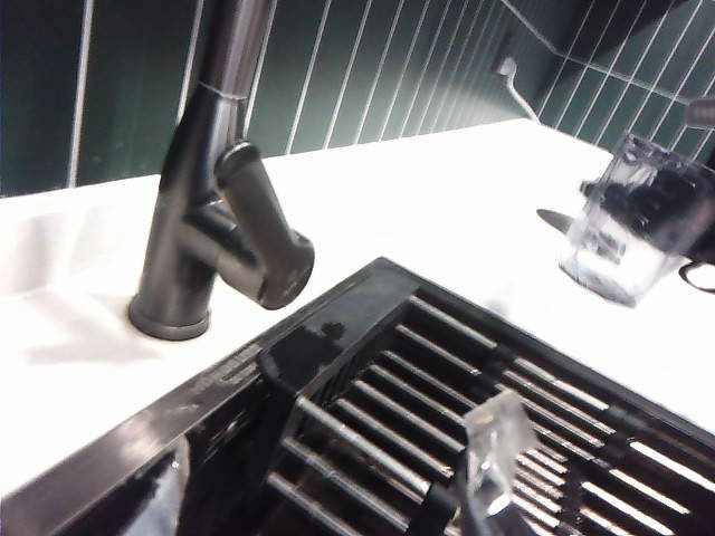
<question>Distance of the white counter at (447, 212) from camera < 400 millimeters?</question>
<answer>No.</answer>
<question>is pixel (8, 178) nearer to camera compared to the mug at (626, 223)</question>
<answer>Yes.</answer>
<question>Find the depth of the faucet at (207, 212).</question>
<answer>Roughly 262 millimeters from the viewpoint.</answer>
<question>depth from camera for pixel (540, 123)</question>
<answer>It's roughly 1875 millimeters from the lens.</answer>
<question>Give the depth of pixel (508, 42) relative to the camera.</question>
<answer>Close to 1081 millimeters.</answer>
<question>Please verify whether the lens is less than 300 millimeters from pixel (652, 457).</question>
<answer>No.</answer>
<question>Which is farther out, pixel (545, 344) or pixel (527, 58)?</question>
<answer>That's pixel (527, 58).</answer>
